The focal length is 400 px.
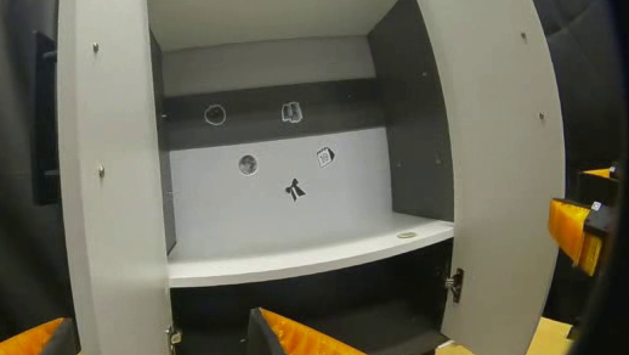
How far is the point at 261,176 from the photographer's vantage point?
0.713 metres

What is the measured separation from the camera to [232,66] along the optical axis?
71.1 cm

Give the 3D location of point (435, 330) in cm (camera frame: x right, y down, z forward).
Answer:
(23.2, 28.8, 59.9)

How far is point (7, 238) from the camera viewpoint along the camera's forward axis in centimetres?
67.1

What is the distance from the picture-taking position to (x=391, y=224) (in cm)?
74.2

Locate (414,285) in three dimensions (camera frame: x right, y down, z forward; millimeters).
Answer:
(203, 224, 693)

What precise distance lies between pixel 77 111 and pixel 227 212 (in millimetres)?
520

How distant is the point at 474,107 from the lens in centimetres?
51.3

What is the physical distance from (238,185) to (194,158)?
3.93 inches

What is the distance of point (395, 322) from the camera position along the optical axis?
639mm

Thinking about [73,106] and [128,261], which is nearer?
[73,106]

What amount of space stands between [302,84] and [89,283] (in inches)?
24.19

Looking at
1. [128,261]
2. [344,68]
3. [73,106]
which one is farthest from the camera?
[344,68]

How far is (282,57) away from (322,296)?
51.7 cm

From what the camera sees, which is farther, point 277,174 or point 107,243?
point 277,174

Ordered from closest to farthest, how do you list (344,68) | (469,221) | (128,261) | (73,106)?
1. (73,106)
2. (128,261)
3. (469,221)
4. (344,68)

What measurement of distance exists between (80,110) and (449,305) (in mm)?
601

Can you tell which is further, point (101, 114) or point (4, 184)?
point (4, 184)

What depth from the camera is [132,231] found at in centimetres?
29.6

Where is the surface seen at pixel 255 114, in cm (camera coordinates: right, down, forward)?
(-10.9, -13.3, 71.5)

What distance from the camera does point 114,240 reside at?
249 mm

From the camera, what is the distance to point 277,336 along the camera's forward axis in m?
0.151

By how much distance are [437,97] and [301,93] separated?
269mm
